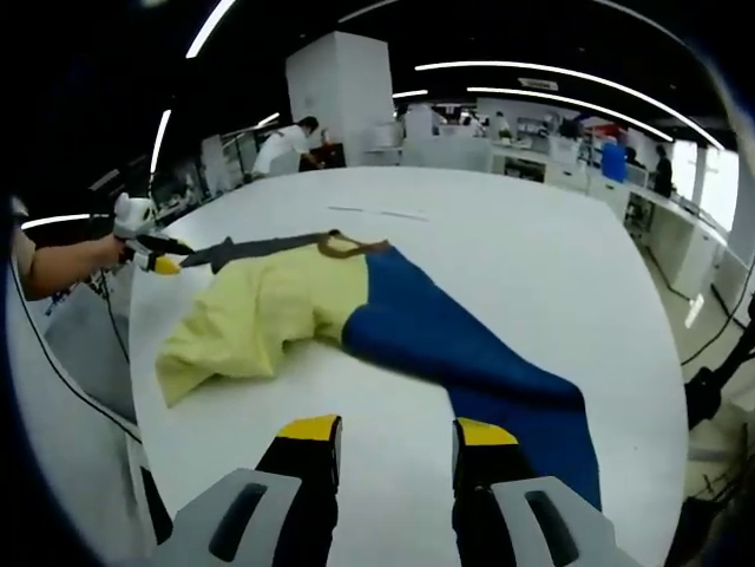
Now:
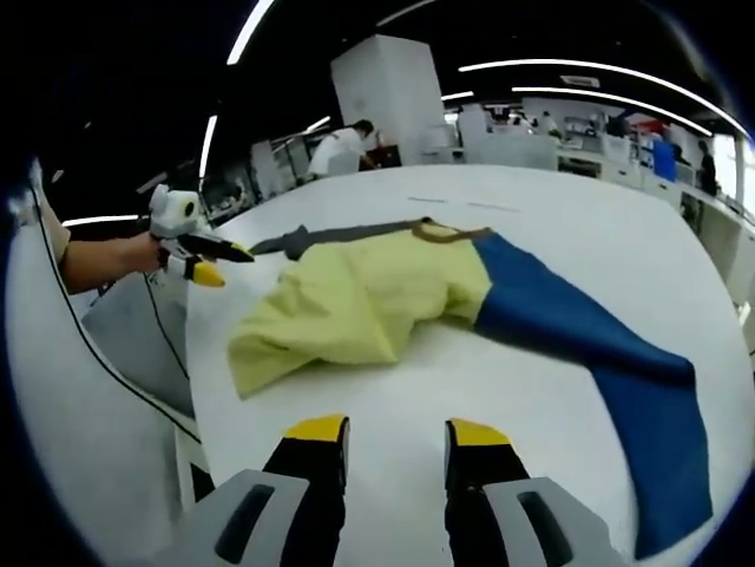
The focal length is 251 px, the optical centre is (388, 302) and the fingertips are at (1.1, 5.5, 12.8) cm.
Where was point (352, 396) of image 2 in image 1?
[242, 407]
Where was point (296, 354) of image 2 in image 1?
[200, 370]
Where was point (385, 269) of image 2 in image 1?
[277, 288]
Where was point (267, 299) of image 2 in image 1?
[182, 320]
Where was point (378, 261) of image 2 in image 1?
[276, 279]
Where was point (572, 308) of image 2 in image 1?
[441, 327]
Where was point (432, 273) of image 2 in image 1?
[306, 297]
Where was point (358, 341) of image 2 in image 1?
[242, 359]
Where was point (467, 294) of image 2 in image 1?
[330, 316]
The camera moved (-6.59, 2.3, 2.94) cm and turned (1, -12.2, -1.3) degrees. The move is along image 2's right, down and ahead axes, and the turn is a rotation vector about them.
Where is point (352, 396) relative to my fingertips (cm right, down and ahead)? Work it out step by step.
Same point in image 1: (242, 407)
Lens distortion: too large to triangulate
Depth by eye ≈ 17.0 cm
Right of the camera ≈ -2.6 cm
Down from the camera ≈ 6.8 cm
Offset = (right, down, depth) - fingertips = (-2.6, 6.8, 17.0) - (1.1, 5.5, 12.8) = (-3.7, 1.3, 4.2) cm
Between the fingers? no
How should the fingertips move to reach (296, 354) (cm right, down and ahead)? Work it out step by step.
Same point in image 1: (200, 370)
Lens distortion: too large to triangulate
Depth by eye ≈ 19.4 cm
Right of the camera ≈ -7.7 cm
Down from the camera ≈ 4.4 cm
Offset = (right, down, depth) - fingertips = (-7.7, 4.4, 19.4) - (1.1, 5.5, 12.8) = (-8.8, -1.1, 6.6) cm
Between the fingers? no
